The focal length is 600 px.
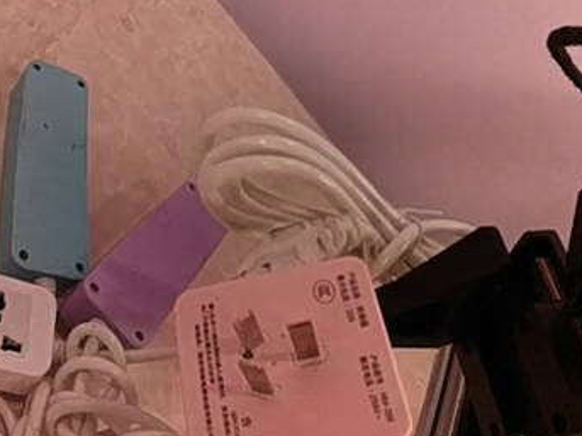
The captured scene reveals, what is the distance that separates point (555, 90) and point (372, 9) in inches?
9.43

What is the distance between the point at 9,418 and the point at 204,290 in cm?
18.3

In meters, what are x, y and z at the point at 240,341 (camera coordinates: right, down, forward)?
(-0.014, 0.034, 0.163)

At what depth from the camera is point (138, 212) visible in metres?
0.432

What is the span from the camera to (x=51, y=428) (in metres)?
0.270

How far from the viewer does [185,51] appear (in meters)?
0.577

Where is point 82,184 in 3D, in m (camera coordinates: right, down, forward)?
(-0.132, -0.022, 0.364)

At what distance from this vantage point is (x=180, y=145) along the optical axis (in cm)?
50.5

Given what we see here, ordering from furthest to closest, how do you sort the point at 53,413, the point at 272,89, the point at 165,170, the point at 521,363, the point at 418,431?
the point at 272,89, the point at 418,431, the point at 165,170, the point at 53,413, the point at 521,363

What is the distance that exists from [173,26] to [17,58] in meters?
0.207

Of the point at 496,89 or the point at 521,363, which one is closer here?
the point at 521,363

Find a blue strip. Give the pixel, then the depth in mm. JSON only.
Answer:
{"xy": [44, 168], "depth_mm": 348}

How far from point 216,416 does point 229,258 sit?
12.23 inches

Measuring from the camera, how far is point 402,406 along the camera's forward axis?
5.88 inches

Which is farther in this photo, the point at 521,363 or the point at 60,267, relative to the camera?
the point at 60,267

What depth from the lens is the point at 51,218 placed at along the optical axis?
0.335 meters

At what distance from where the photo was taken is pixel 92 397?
0.901 ft

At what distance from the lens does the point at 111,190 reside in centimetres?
42.1
